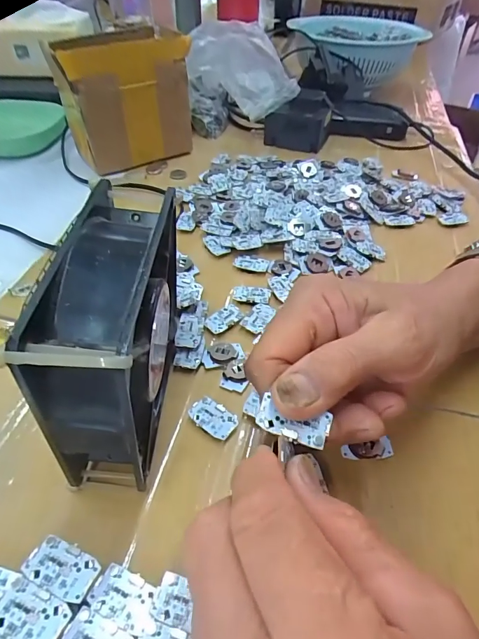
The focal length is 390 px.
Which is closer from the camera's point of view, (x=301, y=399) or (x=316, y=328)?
(x=301, y=399)

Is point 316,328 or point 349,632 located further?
point 316,328

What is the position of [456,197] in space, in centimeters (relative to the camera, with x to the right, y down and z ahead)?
(23.4, -13.1, 42.0)

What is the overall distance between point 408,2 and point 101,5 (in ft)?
2.364

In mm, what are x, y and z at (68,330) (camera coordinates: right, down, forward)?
(-65, 4, 149)

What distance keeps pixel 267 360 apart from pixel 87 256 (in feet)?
0.289

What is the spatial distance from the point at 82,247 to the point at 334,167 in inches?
15.26

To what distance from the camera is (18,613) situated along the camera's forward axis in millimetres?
153

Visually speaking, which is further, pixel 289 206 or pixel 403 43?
pixel 403 43

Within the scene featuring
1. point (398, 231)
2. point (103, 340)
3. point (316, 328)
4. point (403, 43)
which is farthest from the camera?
point (403, 43)

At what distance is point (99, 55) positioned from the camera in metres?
0.392

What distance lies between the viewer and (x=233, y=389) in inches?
10.07

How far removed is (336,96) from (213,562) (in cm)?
63.8

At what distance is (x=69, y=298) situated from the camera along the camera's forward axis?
5.91 inches

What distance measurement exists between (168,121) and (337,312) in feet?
1.236

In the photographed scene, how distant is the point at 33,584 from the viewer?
161mm

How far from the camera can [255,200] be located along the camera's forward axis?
0.394 meters

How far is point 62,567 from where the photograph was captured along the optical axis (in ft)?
0.549

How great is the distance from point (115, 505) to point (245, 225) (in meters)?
0.258

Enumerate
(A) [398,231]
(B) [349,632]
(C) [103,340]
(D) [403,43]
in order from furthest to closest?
(D) [403,43], (A) [398,231], (C) [103,340], (B) [349,632]

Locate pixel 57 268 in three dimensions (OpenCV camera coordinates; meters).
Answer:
(-0.071, -0.020, 0.151)

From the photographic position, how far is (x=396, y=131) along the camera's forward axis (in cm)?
54.1

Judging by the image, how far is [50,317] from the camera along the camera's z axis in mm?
147
